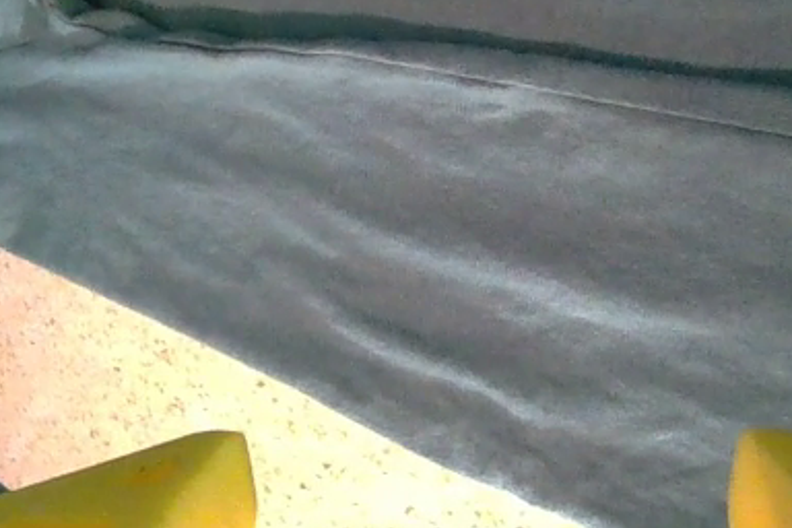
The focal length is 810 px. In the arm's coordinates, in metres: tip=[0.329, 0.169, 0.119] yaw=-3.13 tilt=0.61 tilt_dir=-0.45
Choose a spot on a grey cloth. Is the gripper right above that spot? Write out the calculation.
Grey cloth: pixel (595, 69)
Spot straight below the gripper: (738, 240)
Gap right in the picture ≈ -0.036 m
Gap up in the picture ≈ 0.037 m
Picture right, in the arm's axes = (cos(yaw), sin(yaw)) = (cos(-3.13), sin(-3.13)) = (-1.000, -0.012)
Picture up, in the arm's axes = (-sin(yaw), cos(yaw)) = (0.012, -1.000)
Move = gap right × picture right + gap up × picture up = -0.036 × (-1.000, -0.012) + 0.037 × (0.012, -1.000) = (0.036, -0.037) m
New position = tip + move = (0.329, 0.169) + (0.036, -0.037) = (0.365, 0.132) m
Distance to move = √(0.036² + (-0.037)²) = 0.052 m
Lined up (within 0.02 m)? 0.052 ≥ 0.02, so no
